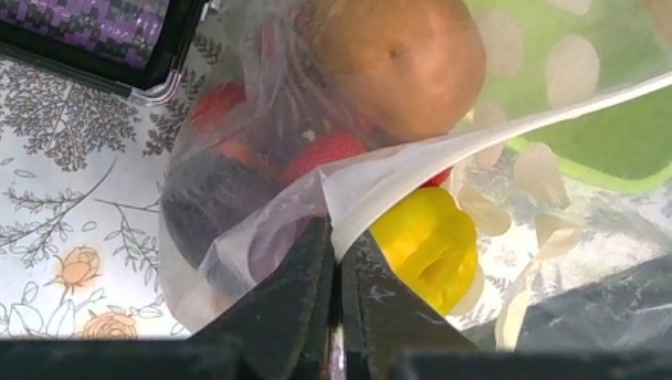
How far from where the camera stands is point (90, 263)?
328 millimetres

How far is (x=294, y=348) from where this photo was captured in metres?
0.077

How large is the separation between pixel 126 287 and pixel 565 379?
32.7 centimetres

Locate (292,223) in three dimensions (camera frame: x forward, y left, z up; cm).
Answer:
(14.1, 0.9, -0.7)

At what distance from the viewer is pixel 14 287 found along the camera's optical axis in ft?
1.031

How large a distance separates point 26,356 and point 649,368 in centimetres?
3.2

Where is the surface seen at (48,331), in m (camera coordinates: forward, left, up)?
(0.323, 0.139, -0.068)

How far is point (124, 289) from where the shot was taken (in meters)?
0.336

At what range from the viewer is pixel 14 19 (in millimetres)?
272

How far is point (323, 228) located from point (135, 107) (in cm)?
22.4

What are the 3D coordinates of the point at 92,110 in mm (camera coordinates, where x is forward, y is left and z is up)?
(321, 119, 39)

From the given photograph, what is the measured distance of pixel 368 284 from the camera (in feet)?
0.340

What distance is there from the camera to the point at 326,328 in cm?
9.5

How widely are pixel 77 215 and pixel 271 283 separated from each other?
24.9 cm

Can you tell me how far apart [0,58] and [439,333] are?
28.5 cm

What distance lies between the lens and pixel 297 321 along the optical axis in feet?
0.289

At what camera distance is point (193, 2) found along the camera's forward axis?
11.78 inches
